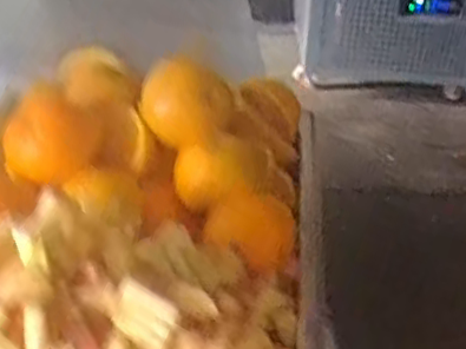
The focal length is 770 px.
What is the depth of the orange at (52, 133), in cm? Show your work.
Edge pixels: (60, 89), (8, 172)
Actual size ~ 7.8 cm
Apparent size = sqrt((60 - 8)**2 + (172 - 89)**2) = 98 px
Depth = focal length * actual size / apparent size = 770 * 7.8 / 98 = 61.3 cm
